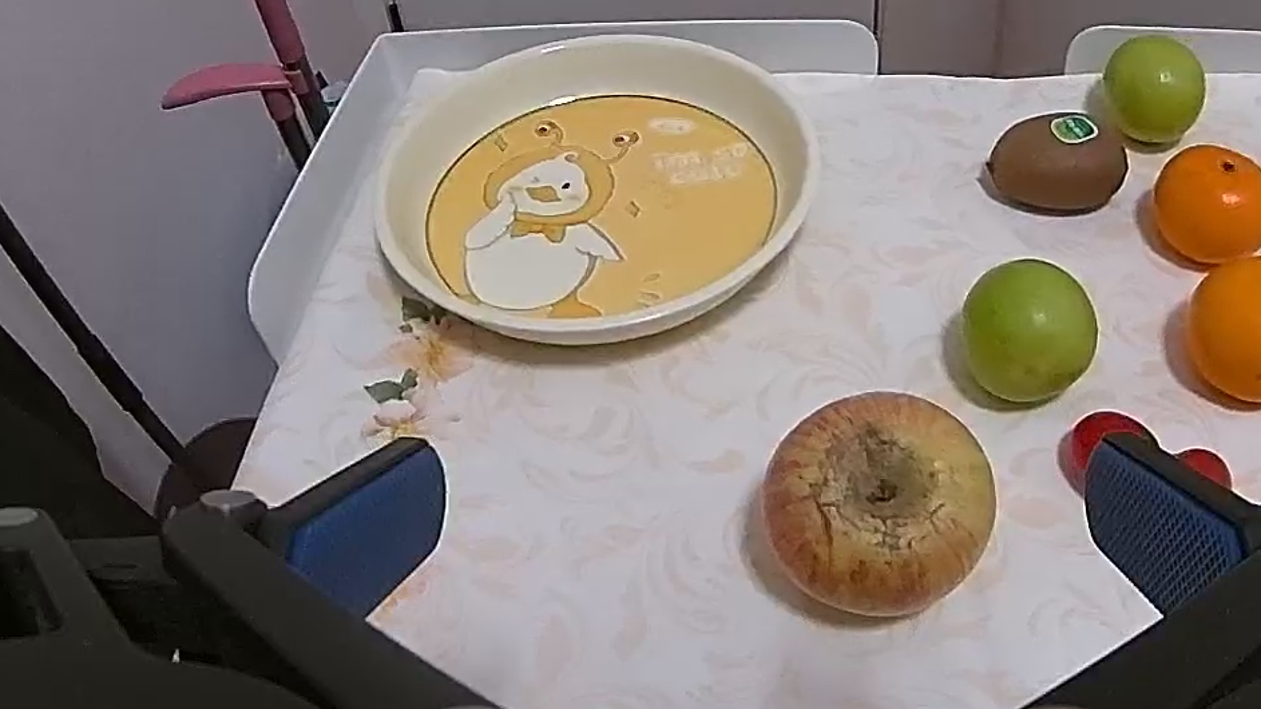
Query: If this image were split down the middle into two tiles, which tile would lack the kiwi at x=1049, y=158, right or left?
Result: Left.
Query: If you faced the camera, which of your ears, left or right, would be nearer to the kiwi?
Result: Left.
